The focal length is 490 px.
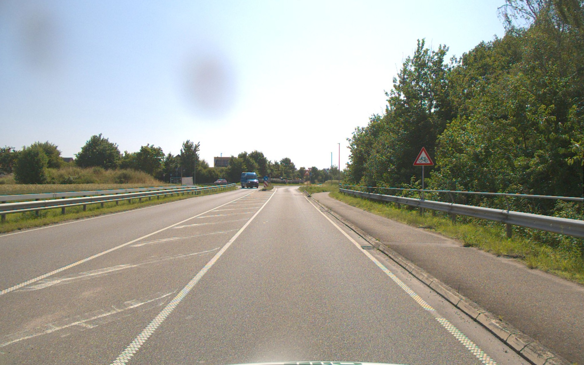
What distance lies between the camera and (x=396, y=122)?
37.1 meters

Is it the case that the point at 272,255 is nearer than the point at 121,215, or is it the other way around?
the point at 272,255

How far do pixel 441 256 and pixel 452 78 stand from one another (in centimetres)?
2559

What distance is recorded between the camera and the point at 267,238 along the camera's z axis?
13.2m

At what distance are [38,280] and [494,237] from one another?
9518 mm

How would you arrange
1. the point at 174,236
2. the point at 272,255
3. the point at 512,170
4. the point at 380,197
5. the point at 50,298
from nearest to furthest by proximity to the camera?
the point at 50,298 → the point at 272,255 → the point at 174,236 → the point at 512,170 → the point at 380,197

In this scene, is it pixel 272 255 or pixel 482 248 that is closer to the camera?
pixel 272 255

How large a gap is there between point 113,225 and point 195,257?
287 inches

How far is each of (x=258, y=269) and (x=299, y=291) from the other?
5.83ft

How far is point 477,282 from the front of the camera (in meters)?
7.22

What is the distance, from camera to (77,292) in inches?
260

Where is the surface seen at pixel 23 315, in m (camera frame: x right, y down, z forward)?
(-3.08, 1.46, 5.54)

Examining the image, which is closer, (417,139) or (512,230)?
(512,230)

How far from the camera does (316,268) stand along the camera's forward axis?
8851 mm

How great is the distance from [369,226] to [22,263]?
405 inches

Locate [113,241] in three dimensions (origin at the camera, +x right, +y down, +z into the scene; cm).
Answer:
(-453, 145, 1212)

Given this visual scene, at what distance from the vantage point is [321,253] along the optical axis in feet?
34.9

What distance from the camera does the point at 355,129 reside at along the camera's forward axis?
50.4 m

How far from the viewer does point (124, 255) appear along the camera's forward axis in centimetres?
978

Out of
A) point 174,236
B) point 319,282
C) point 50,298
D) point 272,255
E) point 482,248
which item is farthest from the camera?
point 174,236

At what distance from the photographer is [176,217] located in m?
19.9

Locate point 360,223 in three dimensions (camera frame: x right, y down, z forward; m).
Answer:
(2.26, 1.46, 17.35)

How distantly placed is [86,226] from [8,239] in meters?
3.45
